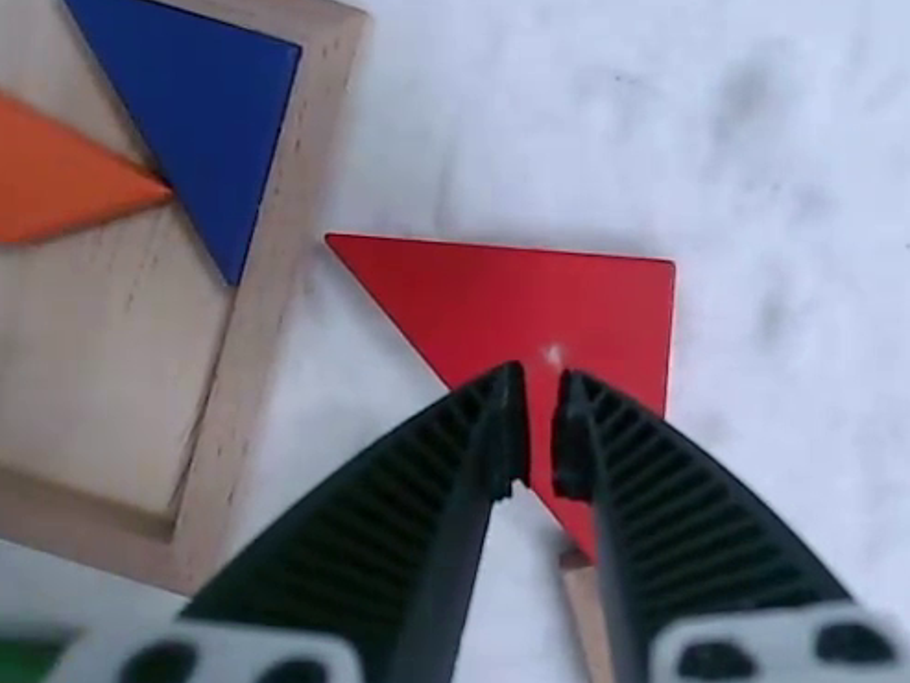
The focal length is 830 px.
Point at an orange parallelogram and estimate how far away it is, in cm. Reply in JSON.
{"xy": [32, 168], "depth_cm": 15.8}
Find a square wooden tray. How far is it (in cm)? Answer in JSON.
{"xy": [263, 366], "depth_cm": 16.1}
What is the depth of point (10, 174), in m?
0.158
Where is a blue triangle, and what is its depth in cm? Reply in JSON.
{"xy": [194, 98], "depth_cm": 15.5}
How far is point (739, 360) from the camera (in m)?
0.172
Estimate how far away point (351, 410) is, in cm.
17.0
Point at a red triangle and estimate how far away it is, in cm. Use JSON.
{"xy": [523, 301], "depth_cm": 16.2}
